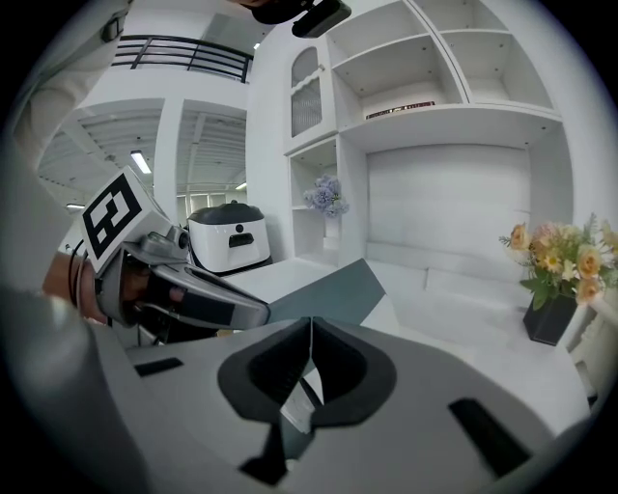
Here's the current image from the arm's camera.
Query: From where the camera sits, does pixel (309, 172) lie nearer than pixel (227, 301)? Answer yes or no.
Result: No
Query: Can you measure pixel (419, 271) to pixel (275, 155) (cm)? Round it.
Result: 129 centimetres
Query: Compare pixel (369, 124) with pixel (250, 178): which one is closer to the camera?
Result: Pixel (369, 124)
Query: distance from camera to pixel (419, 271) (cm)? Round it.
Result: 50 centimetres
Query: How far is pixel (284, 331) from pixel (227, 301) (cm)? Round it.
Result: 5 centimetres
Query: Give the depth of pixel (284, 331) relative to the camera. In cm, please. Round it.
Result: 8 centimetres
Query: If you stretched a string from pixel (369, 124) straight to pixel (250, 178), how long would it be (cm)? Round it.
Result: 150 centimetres
